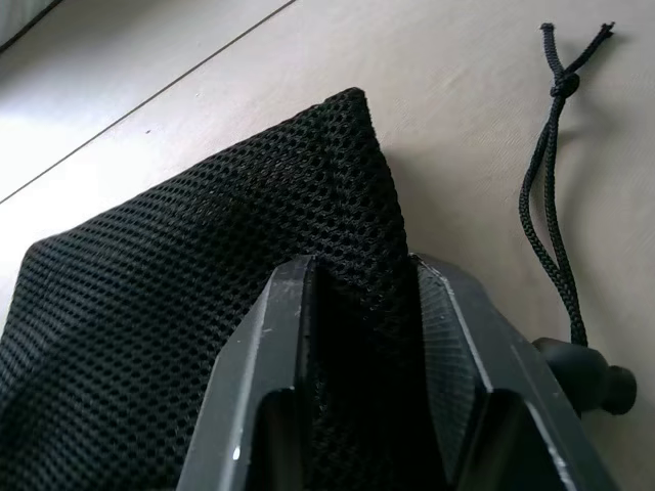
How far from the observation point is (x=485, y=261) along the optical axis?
0.103m

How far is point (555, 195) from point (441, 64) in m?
0.058

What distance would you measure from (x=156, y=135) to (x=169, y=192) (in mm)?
78

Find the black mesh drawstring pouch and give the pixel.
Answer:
(205, 275)

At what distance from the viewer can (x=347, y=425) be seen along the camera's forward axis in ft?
0.262

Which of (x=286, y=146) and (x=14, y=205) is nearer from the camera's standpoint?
(x=286, y=146)

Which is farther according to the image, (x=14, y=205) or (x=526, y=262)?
(x=14, y=205)

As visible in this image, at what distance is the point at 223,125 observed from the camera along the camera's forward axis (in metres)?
0.167

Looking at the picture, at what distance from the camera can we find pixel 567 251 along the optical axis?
0.317ft

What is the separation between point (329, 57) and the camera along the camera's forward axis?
0.154 metres

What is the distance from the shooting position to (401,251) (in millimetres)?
87

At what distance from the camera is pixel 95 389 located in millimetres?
104

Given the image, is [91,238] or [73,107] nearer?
[91,238]

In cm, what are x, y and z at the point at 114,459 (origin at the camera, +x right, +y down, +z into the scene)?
(-5.1, 5.1, 9.6)

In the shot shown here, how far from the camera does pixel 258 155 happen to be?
0.360ft

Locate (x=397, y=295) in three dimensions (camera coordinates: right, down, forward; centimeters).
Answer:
(1.4, 1.0, 8.4)

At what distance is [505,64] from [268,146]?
7.6 cm

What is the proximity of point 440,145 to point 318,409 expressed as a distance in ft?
0.270
